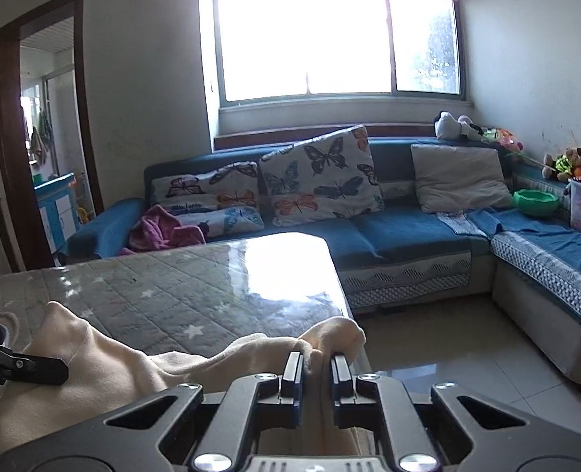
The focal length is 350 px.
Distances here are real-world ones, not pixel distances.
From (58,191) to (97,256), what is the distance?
2.165m

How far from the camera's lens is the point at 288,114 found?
2521mm

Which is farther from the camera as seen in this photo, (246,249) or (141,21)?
(141,21)

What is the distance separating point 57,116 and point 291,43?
289.7cm

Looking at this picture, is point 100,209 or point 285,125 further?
point 285,125

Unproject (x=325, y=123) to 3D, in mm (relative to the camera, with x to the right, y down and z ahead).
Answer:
(249, -853, 2544)

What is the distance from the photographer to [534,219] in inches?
57.32

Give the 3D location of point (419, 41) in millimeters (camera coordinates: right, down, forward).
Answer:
(1026, -1663, 2457)

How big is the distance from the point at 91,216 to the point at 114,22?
2.655 metres

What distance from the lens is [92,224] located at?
4.737 feet

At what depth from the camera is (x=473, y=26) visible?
2180 millimetres

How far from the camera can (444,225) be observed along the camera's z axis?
5.074 ft

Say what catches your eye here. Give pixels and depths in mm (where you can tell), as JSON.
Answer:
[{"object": "table", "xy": [183, 289], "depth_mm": 477}, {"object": "grey cushion", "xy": [461, 176], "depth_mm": 1817}, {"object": "window", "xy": [339, 30]}, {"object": "blue sofa", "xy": [413, 228], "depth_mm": 1544}, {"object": "pink cloth", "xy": [165, 233], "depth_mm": 1577}, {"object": "green bowl", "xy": [536, 202], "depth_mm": 1451}]

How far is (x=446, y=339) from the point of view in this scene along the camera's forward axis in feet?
4.174

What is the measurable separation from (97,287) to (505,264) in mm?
1469

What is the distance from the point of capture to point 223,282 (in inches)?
19.11

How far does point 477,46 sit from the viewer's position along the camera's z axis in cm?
221.7
